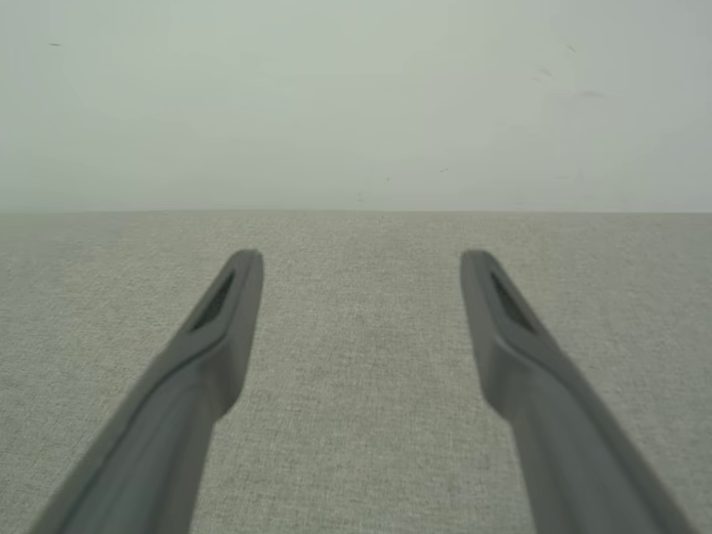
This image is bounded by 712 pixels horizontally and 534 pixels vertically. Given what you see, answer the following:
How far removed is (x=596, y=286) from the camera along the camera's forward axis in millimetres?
348

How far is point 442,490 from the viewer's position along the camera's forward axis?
23.0cm

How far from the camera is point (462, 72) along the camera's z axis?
1.832ft

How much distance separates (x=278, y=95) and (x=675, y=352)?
50.0cm

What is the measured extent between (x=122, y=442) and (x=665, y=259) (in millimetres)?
411

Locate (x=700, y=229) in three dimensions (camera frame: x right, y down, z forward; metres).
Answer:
(0.298, -0.033, 0.425)

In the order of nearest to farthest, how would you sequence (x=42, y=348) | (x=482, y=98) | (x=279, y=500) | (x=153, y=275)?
(x=279, y=500)
(x=42, y=348)
(x=153, y=275)
(x=482, y=98)

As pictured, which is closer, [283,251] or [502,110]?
[283,251]

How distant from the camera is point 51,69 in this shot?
0.634 meters

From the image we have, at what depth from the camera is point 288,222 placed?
0.475 metres

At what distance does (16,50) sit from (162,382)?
0.757 metres

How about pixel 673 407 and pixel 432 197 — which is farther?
pixel 432 197

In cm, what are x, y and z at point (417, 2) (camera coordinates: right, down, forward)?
(6.7, -29.1, 52.6)

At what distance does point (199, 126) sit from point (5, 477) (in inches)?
19.32

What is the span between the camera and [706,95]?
1.745 ft

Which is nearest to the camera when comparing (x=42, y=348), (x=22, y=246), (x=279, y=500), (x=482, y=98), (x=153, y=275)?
(x=279, y=500)

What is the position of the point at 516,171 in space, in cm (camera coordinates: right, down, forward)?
(19.9, -12.0, 61.3)

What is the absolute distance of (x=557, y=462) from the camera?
0.221 ft

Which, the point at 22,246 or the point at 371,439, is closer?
the point at 371,439

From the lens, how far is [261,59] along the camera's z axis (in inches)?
23.06

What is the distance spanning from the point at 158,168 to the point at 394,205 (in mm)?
335

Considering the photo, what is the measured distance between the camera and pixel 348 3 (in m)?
0.537

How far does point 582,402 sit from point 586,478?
0.011 m
